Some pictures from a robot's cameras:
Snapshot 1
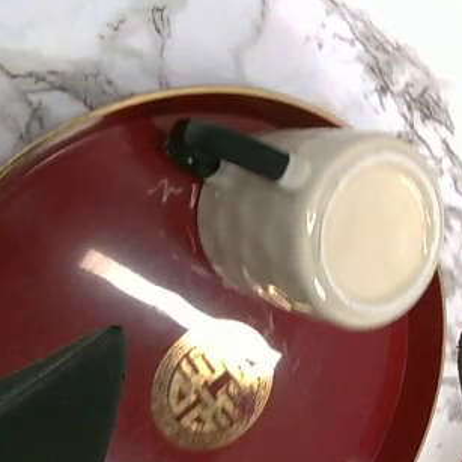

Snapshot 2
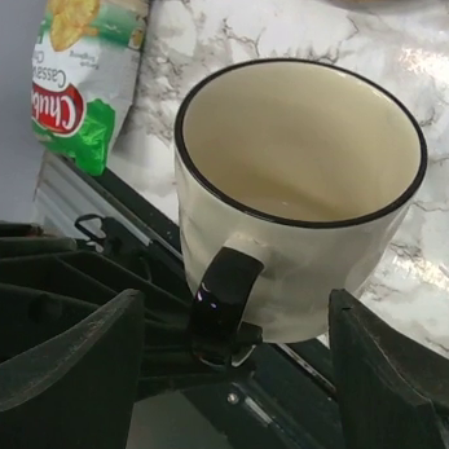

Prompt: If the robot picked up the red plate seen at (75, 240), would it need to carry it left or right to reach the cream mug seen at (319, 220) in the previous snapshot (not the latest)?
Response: right

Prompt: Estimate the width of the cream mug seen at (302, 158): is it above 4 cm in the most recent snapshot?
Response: yes

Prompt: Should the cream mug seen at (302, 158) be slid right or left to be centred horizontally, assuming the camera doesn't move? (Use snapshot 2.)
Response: left

